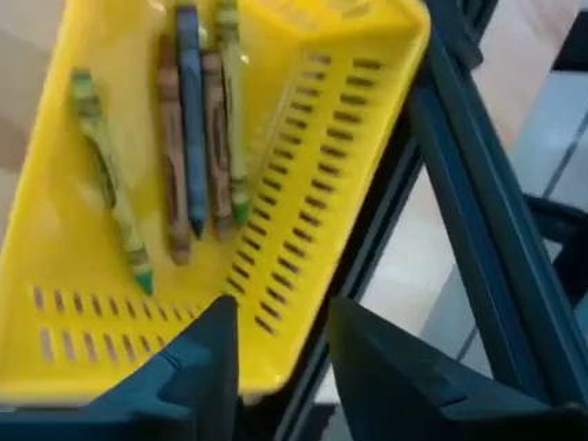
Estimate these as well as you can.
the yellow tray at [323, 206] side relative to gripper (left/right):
Right
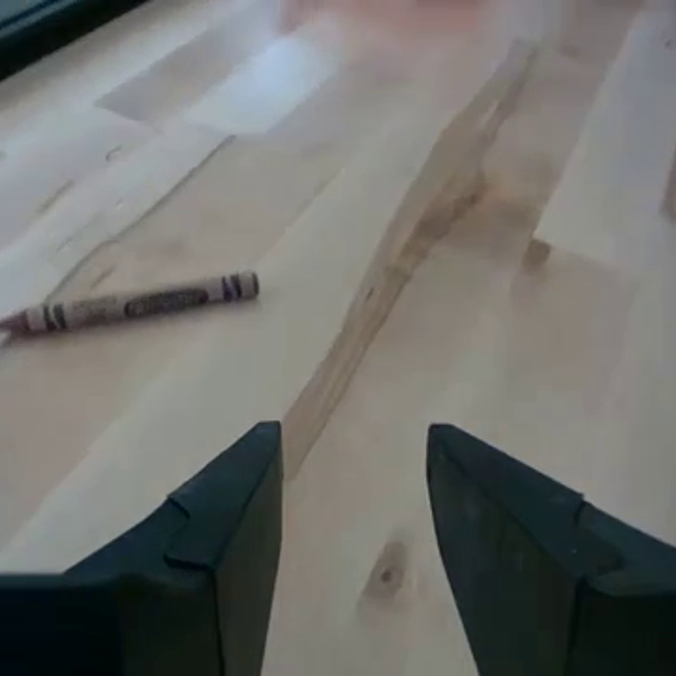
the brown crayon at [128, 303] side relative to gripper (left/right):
Left
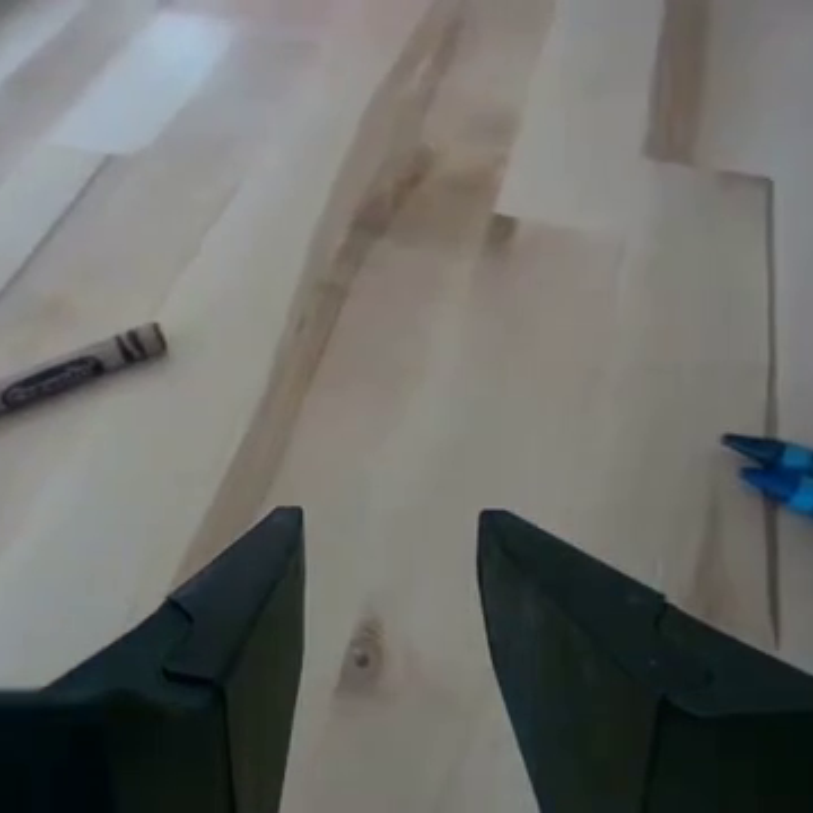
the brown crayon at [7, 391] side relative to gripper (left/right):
Left
